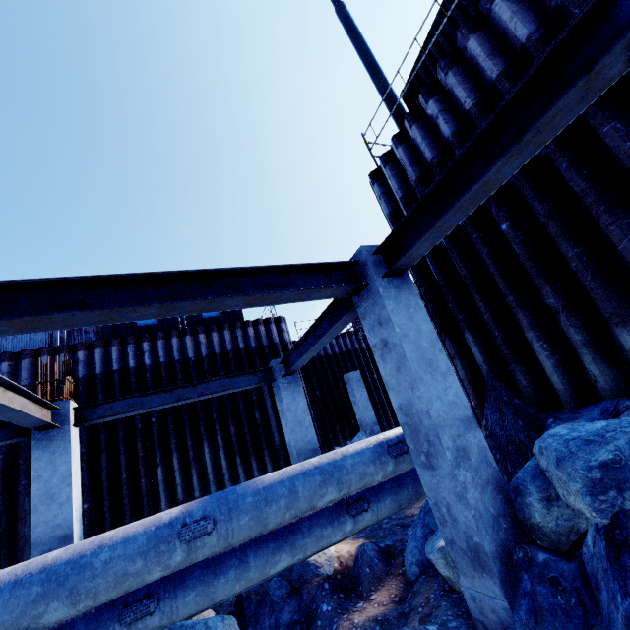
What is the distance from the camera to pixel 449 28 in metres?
7.06

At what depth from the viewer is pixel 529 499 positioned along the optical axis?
3.19 meters

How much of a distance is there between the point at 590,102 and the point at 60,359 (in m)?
13.9

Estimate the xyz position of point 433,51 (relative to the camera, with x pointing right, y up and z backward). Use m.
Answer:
(2.86, 6.35, -7.60)

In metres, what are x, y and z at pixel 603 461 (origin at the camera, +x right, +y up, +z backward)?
(2.23, -1.13, -2.43)

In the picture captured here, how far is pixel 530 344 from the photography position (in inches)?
190

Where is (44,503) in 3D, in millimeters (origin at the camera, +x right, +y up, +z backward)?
(-4896, -3415, -5707)

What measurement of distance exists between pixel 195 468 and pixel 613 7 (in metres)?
12.8

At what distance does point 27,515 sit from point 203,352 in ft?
21.7

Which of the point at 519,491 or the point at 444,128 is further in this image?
the point at 444,128

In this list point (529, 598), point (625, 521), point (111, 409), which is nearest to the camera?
point (625, 521)

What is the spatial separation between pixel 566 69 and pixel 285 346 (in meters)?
12.4

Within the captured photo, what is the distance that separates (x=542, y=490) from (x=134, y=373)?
1199cm

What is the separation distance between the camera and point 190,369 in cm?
1205

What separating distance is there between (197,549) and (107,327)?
12.9 meters

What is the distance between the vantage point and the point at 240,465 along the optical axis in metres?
11.2

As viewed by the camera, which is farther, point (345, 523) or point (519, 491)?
point (345, 523)

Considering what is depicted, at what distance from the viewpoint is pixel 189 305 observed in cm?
327

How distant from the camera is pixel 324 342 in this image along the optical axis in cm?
624

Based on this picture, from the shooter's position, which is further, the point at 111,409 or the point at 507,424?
the point at 111,409

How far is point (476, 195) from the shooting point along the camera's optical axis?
2965 millimetres

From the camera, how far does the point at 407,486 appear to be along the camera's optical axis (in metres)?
5.71

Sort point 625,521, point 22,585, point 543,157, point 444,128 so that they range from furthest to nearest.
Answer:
point 444,128, point 543,157, point 22,585, point 625,521
